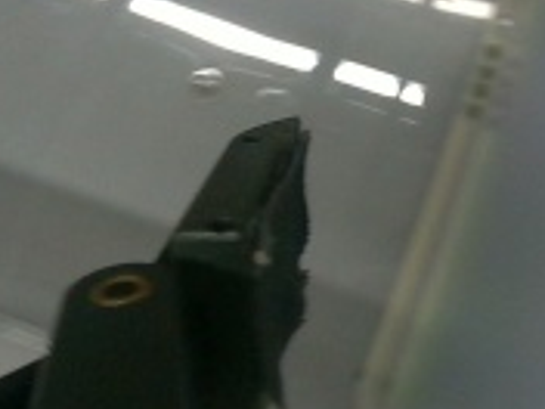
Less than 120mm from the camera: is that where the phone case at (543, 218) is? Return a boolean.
False

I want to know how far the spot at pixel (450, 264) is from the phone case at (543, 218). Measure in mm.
31

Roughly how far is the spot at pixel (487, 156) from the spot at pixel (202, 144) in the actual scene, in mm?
85

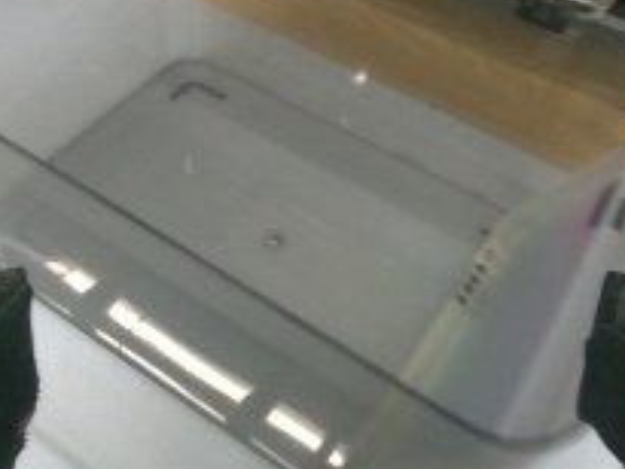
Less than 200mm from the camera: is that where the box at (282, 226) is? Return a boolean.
False

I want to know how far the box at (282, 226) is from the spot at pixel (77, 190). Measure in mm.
135

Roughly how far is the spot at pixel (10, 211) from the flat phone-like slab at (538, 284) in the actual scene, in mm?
214

